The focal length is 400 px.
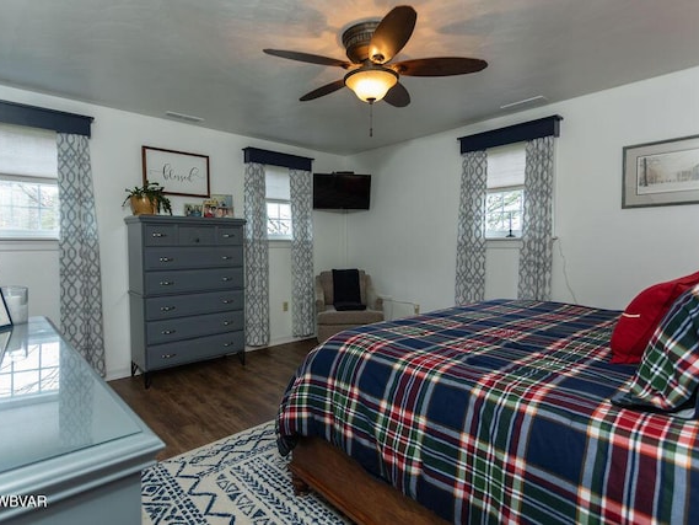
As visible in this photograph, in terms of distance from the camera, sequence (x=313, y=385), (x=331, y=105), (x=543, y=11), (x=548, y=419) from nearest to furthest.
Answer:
(x=548, y=419) < (x=313, y=385) < (x=543, y=11) < (x=331, y=105)

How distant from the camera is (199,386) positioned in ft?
11.0

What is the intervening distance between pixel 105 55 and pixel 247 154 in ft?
6.25

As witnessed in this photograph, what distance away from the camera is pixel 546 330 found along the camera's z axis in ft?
6.76

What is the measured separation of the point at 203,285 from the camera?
3.64 m

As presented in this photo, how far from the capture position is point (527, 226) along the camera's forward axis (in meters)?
3.64

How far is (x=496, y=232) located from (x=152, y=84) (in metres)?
3.31

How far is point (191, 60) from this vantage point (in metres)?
2.58

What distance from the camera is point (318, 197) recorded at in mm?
4939

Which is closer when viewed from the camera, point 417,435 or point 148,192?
point 417,435

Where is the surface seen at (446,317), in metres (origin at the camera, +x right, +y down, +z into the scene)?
(0.56, 0.32, 2.32)

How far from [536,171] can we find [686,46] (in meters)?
1.24

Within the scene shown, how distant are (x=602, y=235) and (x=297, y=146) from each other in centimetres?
337

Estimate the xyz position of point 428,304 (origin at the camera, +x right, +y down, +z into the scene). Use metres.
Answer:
(0.89, 0.48, 4.56)

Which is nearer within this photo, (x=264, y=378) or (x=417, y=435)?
(x=417, y=435)

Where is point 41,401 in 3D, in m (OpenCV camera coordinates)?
(-0.64, 0.29, 0.80)

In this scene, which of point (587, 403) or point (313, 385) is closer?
point (587, 403)

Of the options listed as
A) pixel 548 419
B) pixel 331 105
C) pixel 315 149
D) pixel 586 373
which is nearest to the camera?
pixel 548 419

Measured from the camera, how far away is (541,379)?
4.37 ft

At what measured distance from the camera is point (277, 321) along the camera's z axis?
188 inches

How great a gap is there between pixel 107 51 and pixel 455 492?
3.00 metres

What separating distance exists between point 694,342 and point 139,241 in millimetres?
3533

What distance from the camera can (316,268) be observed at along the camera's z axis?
519 centimetres
